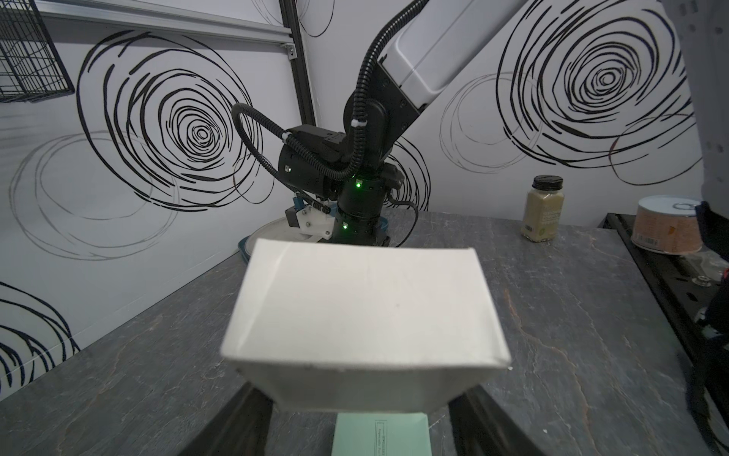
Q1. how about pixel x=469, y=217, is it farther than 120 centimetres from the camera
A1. Nope.

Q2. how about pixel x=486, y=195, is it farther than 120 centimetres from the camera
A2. Nope.

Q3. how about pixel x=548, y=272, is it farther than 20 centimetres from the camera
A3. Yep.

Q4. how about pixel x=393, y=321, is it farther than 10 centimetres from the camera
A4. Nope.

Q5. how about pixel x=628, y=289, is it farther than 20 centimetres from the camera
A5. Yep.

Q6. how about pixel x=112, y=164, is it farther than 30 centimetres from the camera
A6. Yep.

